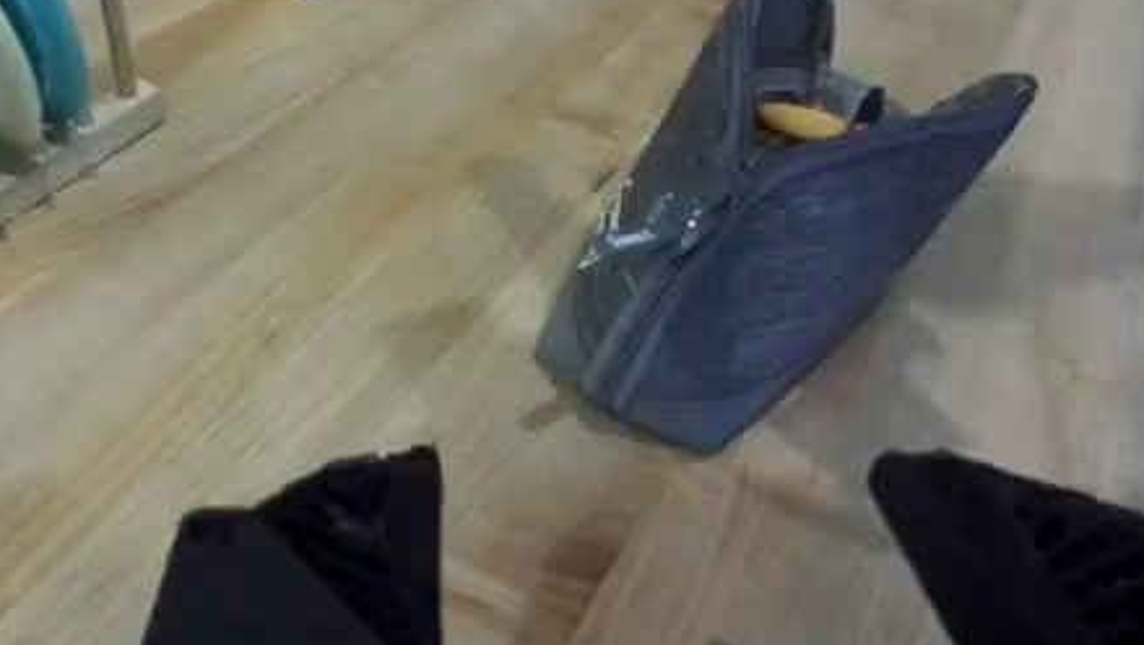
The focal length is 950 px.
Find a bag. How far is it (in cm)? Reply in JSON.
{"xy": [794, 209], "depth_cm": 30.5}
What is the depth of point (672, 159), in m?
0.322
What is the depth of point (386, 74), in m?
0.469
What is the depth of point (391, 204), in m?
0.404
